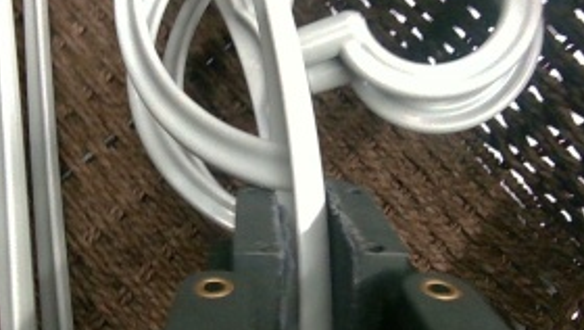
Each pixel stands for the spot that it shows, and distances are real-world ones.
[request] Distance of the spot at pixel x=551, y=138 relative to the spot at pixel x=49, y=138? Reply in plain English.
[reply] Around 20.1 centimetres, point to point.
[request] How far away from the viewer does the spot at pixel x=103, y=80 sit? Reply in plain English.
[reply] I'd say 19.4 centimetres.
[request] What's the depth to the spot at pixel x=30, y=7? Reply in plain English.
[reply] 19.5 centimetres.
